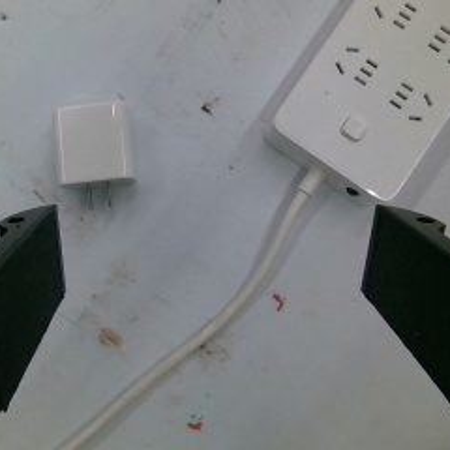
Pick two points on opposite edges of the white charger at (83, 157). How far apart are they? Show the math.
Actual span ≈ 4.6 cm
Edges: (58, 160), (131, 152)
Span in the image = √((131 − 58)² + (160 − 152)²) = 73 px
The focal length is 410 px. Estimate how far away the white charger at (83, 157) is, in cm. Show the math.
Distance from the camera = focal length × actual span / span in the image = 410 × 4.6 / 73 = 25.8 cm
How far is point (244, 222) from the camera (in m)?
0.268
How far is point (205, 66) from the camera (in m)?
0.275
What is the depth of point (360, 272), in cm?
26.4
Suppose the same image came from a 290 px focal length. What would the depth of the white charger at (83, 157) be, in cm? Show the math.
Distance from the camera = focal length × actual span / span in the image = 290 × 4.6 / 73 = 18.3 cm
